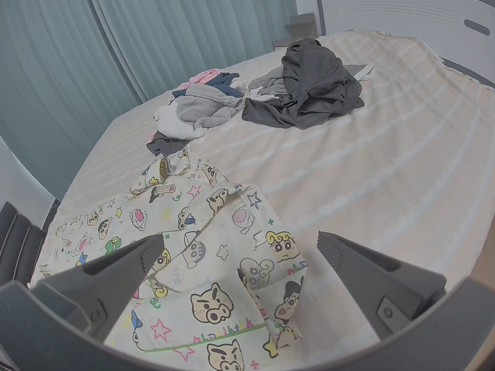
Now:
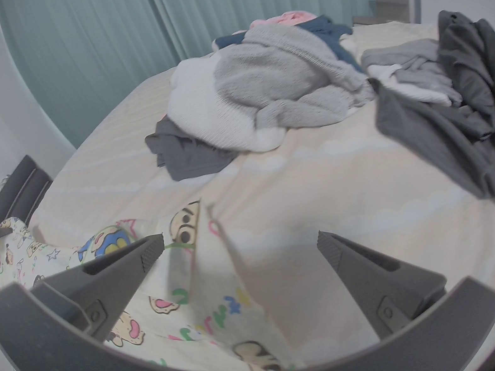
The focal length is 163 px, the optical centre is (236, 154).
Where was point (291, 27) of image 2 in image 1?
[204, 85]
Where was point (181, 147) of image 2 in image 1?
[166, 143]
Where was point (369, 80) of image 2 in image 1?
[244, 99]
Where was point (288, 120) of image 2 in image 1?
[206, 124]
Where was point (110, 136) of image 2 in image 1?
[109, 157]
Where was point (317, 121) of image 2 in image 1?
[218, 122]
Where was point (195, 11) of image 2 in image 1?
[148, 59]
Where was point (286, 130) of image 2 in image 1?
[207, 128]
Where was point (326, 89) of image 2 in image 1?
[222, 108]
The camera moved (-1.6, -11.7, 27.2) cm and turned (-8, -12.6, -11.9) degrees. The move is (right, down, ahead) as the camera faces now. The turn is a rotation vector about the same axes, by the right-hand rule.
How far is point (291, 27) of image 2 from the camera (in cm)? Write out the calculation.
Match in image 1: (204, 85)
Lens distortion: too large to triangulate
Estimated depth ≈ 17.0 cm
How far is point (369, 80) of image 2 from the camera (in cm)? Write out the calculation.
Match in image 1: (244, 99)
Lens distortion: too large to triangulate
Estimated depth ≈ 18.4 cm
